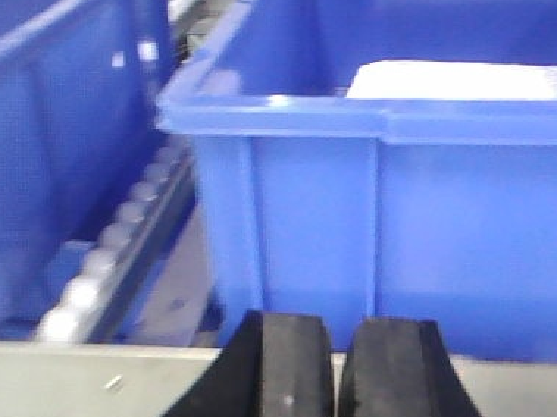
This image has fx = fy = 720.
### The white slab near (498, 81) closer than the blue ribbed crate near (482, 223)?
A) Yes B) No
B) No

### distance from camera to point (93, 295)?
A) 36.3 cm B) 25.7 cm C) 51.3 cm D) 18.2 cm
C) 51.3 cm

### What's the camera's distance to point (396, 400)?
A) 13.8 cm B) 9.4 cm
B) 9.4 cm

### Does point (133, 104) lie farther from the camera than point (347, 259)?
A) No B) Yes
B) Yes

